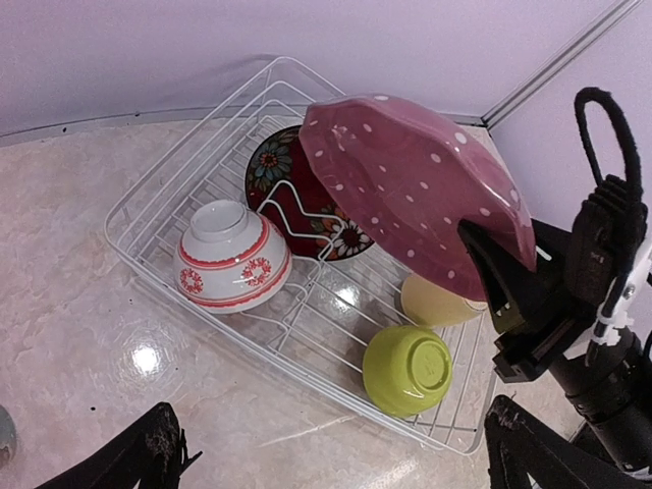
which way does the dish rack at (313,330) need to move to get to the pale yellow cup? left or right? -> right
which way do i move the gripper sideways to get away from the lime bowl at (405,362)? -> left
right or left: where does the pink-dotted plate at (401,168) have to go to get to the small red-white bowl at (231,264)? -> left
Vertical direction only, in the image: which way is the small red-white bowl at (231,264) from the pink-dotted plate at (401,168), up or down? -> down
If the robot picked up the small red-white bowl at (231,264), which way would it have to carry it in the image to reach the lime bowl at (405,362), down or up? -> down
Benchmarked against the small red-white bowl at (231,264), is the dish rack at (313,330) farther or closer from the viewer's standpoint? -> farther
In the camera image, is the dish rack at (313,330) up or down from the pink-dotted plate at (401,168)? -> down
